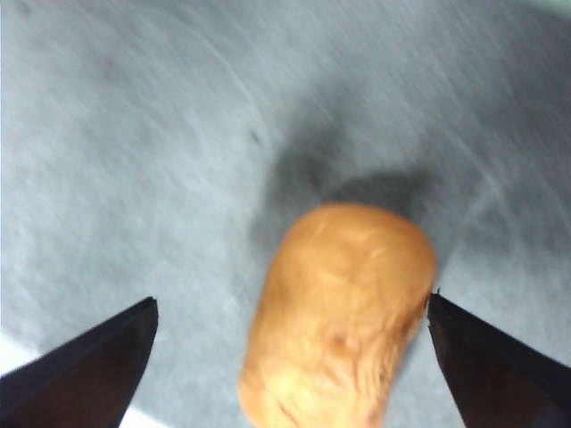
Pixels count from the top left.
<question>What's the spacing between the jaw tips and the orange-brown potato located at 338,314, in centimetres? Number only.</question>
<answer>1.8</answer>
